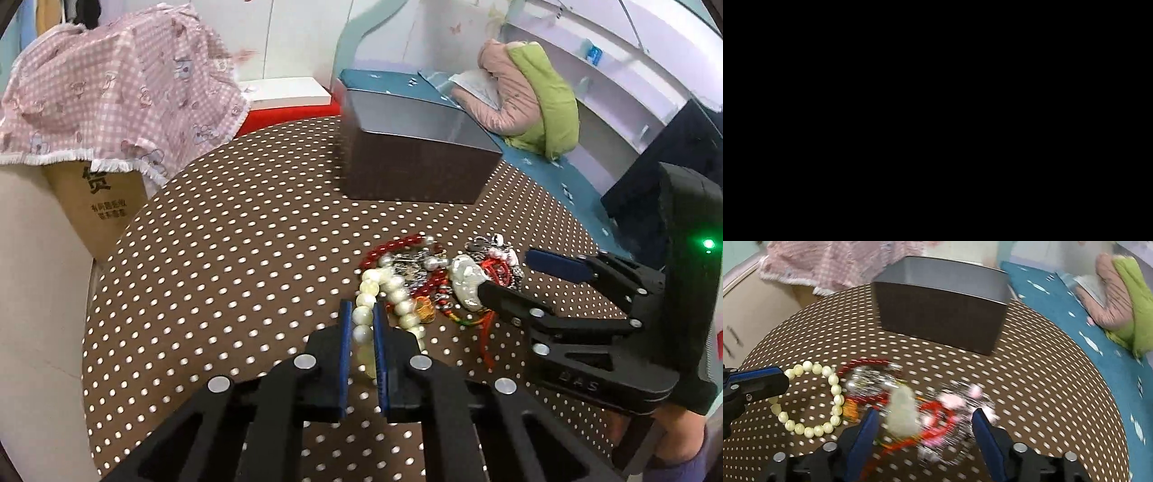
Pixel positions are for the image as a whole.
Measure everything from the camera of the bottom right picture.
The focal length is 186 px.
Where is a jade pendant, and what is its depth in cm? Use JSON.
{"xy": [902, 412], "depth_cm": 14.1}
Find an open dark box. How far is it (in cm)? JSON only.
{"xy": [943, 318], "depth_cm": 18.2}
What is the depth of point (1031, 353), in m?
0.200
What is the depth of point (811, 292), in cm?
80.9
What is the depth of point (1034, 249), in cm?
103.2
